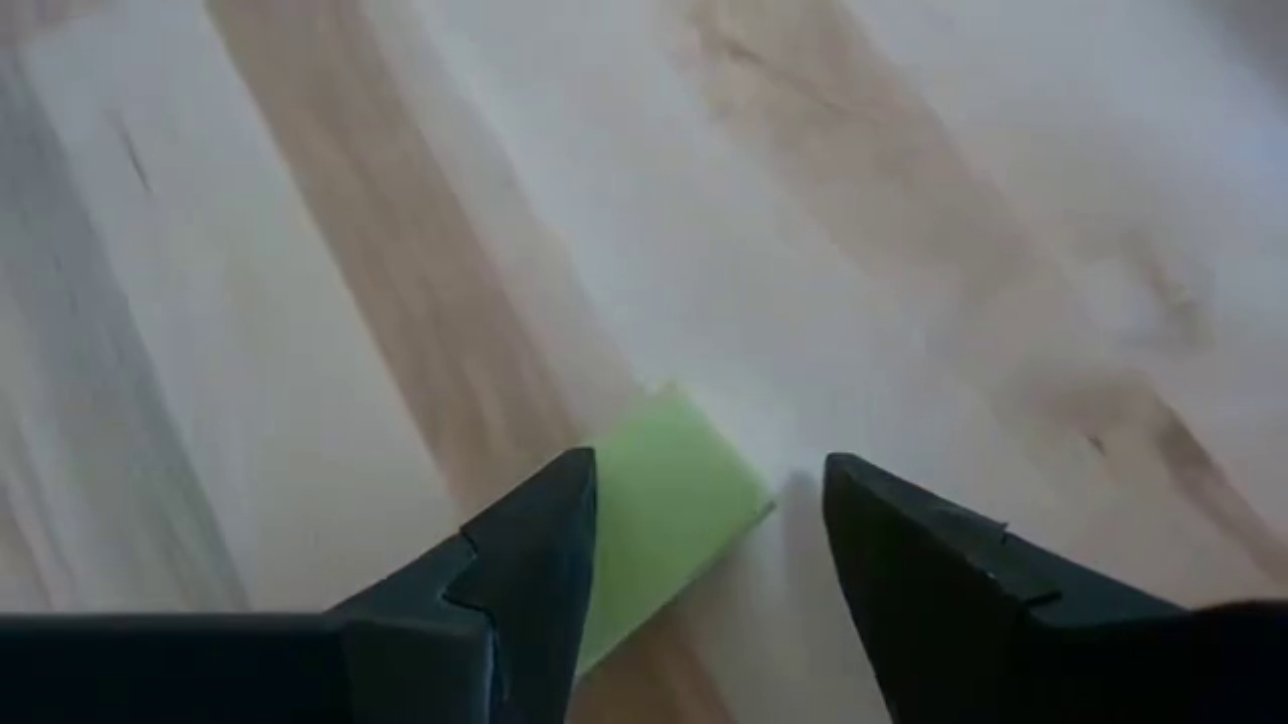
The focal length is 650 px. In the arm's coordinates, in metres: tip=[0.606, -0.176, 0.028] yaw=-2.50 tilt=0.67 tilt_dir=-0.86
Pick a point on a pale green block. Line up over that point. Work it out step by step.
Pale green block: at (669, 511)
Going straight down, the gripper lands at: (714, 475)
Gap right in the picture ≈ -0.008 m
Gap up in the picture ≈ -0.005 m
Picture right, in the arm's axes = (cos(yaw), sin(yaw)) = (cos(-2.50), sin(-2.50)) = (-0.801, -0.598)
Picture up, in the arm's axes = (-sin(yaw), cos(yaw)) = (0.598, -0.801)
Move = gap right · picture right + gap up · picture up = -0.008 · (-0.801, -0.598) + (-0.005) · (0.598, -0.801) = (0.003, 0.009) m
Target = tip + move = (0.606, -0.176) + (0.003, 0.009) = (0.609, -0.167) m
Distance to move = √(0.003² + 0.009²) = 0.009 m
Lined up already (within 0.02 m)? 0.009 < 0.02, so yes
